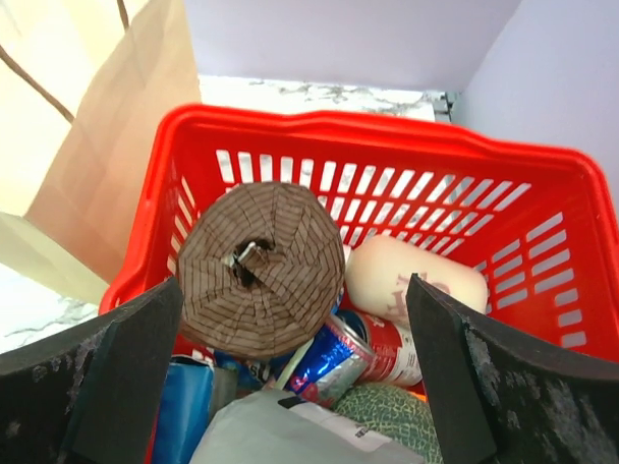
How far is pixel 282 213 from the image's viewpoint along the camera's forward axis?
264 mm

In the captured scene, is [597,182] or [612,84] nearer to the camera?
[597,182]

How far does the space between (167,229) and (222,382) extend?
105 mm

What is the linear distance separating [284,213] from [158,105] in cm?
15.4

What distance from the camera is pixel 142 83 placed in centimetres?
29.2

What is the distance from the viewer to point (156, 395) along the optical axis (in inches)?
4.88

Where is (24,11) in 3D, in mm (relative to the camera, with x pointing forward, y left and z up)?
(228, 163, 126)

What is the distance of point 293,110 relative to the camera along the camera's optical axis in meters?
0.582

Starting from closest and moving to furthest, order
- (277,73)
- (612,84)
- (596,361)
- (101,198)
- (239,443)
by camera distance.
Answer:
(596,361)
(239,443)
(101,198)
(612,84)
(277,73)

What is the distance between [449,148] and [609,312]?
153 mm

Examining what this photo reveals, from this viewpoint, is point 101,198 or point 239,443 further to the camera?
point 101,198

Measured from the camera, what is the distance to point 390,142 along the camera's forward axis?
0.274 metres

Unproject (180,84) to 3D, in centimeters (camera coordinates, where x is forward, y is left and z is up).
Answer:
(36.2, 11.7, 13.3)

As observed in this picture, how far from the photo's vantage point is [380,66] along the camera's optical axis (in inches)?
23.49

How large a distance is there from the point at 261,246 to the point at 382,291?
0.140 metres

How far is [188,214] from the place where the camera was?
299mm

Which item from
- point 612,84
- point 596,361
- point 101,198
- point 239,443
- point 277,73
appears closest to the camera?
point 596,361

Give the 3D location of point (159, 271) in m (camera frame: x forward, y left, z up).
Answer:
(0.247, 0.093, -0.024)

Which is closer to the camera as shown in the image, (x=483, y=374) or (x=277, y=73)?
(x=483, y=374)

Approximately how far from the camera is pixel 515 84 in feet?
1.653

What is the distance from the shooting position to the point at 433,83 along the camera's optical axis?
2.084 feet

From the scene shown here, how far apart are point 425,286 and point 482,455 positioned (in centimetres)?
5.7

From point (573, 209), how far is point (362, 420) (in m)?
0.219
